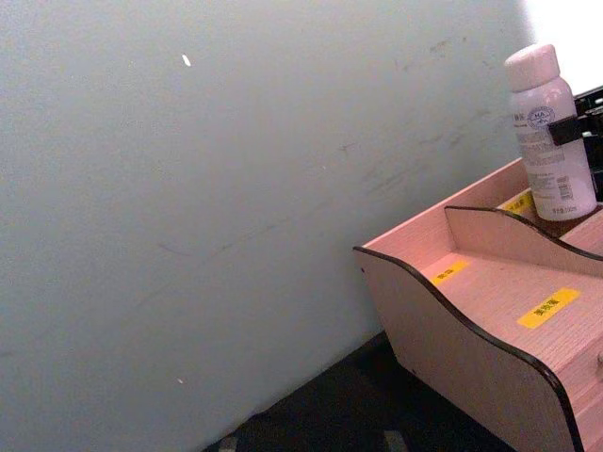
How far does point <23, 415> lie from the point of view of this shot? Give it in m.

Roughly 0.348 m from the viewpoint.

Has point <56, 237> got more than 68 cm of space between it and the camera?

Nope

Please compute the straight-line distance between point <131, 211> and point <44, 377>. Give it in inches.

Just about 7.0 in.

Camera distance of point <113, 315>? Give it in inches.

Its depth is about 14.0 in.

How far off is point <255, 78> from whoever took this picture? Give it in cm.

That's 35.1 cm.

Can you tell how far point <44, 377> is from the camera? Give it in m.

0.347 m, roughly.

